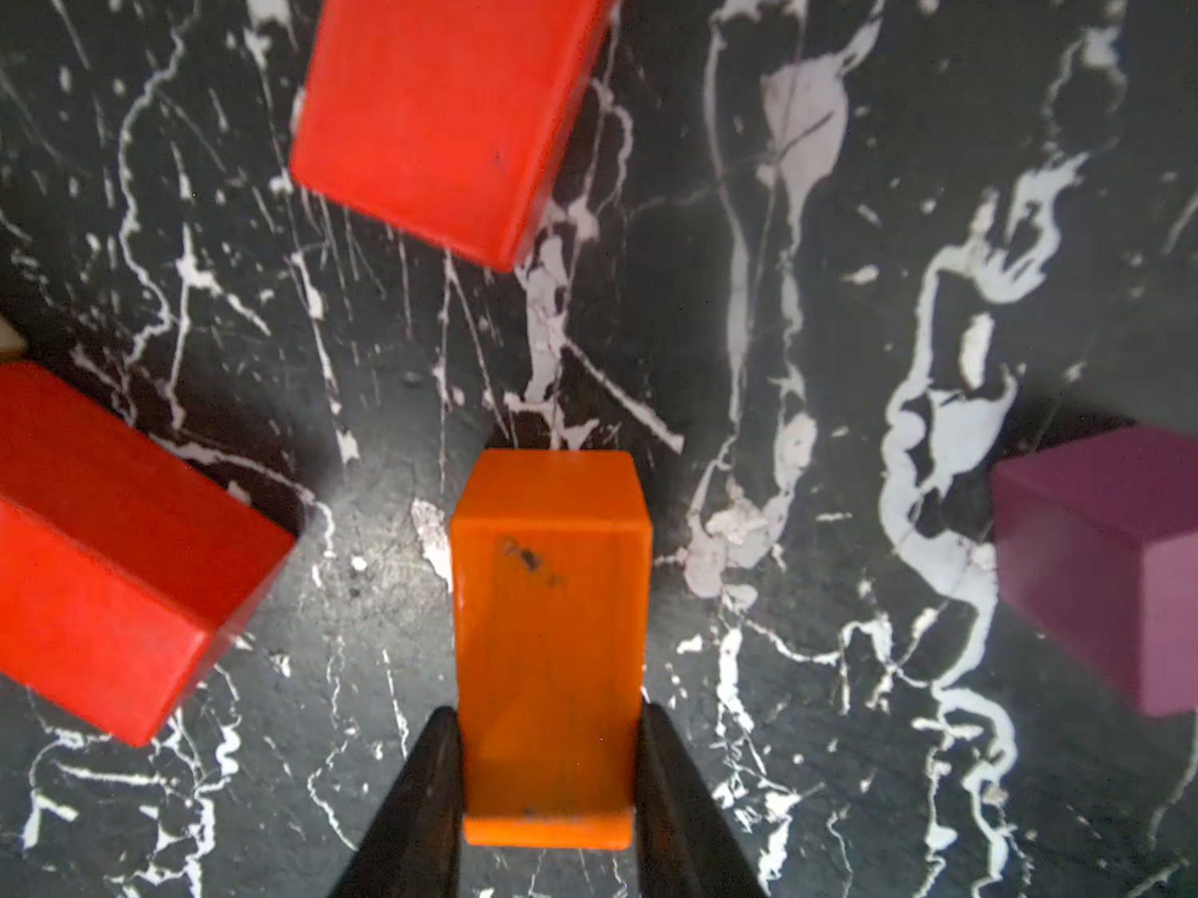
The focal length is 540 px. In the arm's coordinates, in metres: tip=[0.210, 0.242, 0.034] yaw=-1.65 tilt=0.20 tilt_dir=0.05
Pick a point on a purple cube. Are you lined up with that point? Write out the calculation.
Purple cube: pixel (1175, 569)
Going straight down, the gripper lands at: (586, 734)
Error right in the image: about 0.083 m
Error up in the image: about 0.036 m
Image right, in the arm's axes = (cos(yaw), sin(yaw)) = (cos(-1.65), sin(-1.65)) = (-0.079, -0.997)
Image up, in the arm's axes = (-sin(yaw), cos(yaw)) = (0.997, -0.079)
Move = error right * image right + error up * image up = 0.083 * (-0.079, -0.997) + 0.036 * (0.997, -0.079) = (0.029, -0.086) m
Goal = tip + move = (0.210, 0.242) + (0.029, -0.086) = (0.239, 0.156) m
Length of the move = sqrt(0.029^2 + (-0.086)^2) = 0.091 m
Lined up (within 0.02 m)? 0.091 >= 0.02, so no
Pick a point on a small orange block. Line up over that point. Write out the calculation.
Small orange block: pixel (547, 603)
Going straight down, the gripper lands at: (586, 734)
Error right in the image: about -0.007 m
Error up in the image: about 0.029 m
Image right, in the arm's axes = (cos(yaw), sin(yaw)) = (cos(-1.65), sin(-1.65)) = (-0.079, -0.997)
Image up, in the arm's axes = (-sin(yaw), cos(yaw)) = (0.997, -0.079)
Move = error right * image right + error up * image up = -0.007 * (-0.079, -0.997) + 0.029 * (0.997, -0.079) = (0.029, 0.005) m
Goal = tip + move = (0.210, 0.242) + (0.029, 0.005) = (0.239, 0.247) m
Length of the move = sqrt(0.029^2 + 0.005^2) = 0.029 m
Lined up already (within 0.02 m)? 0.029 >= 0.02, so no
